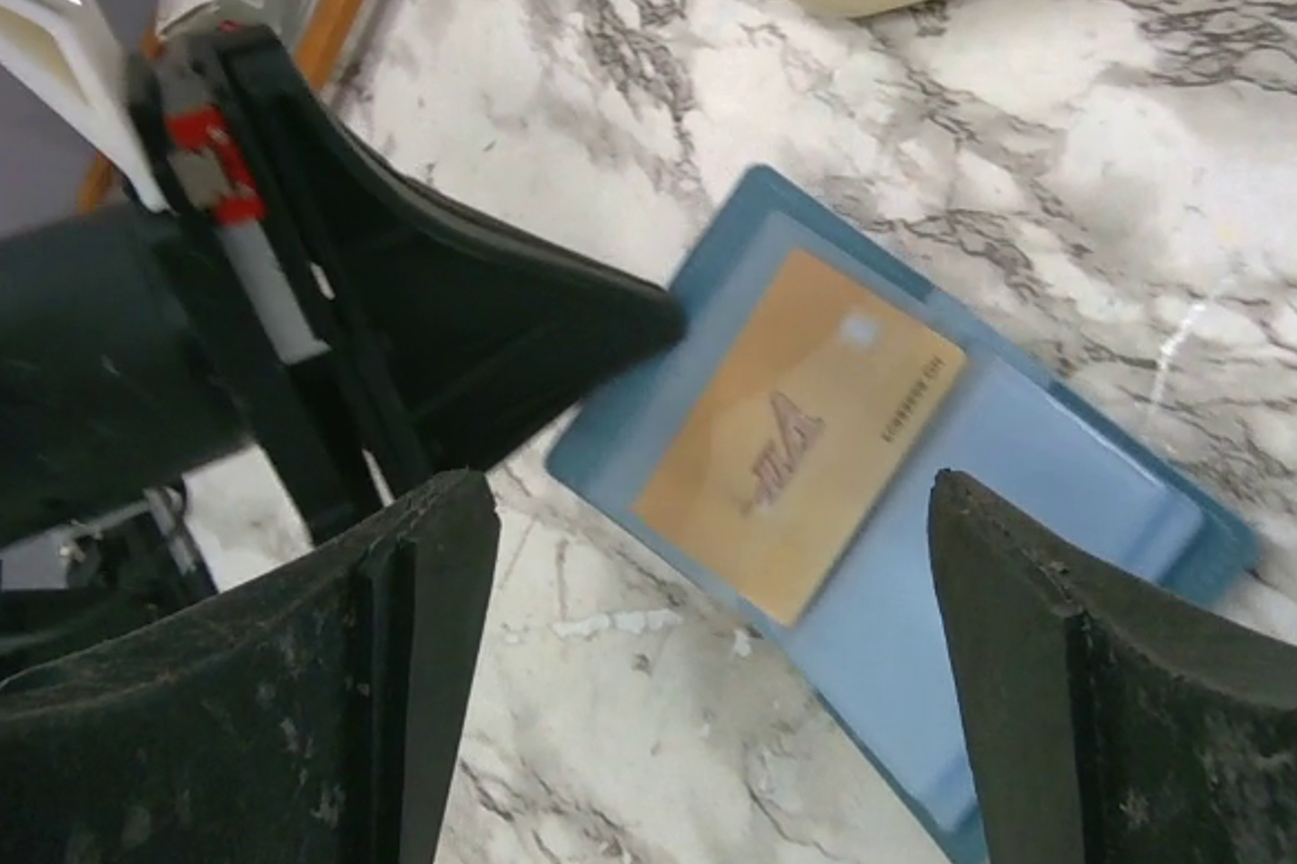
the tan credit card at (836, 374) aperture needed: 5.3 centimetres
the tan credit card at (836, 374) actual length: 8.1 centimetres
